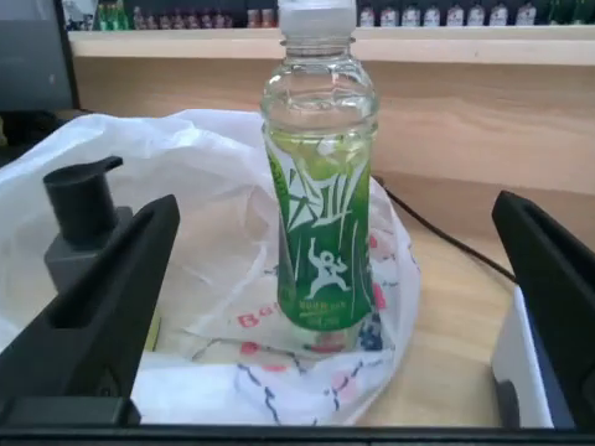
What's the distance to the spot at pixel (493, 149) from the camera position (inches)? Its depth is about 18.2 in.
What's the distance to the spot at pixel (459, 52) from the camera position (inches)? Its depth is about 14.0 in.
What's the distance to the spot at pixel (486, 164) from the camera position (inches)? Its depth is about 18.6 in.
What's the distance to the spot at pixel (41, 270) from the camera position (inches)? Its depth is about 9.5 in.
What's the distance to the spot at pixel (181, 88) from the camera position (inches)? Its depth is about 22.5 in.
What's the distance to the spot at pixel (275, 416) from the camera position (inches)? Its depth is about 7.9 in.
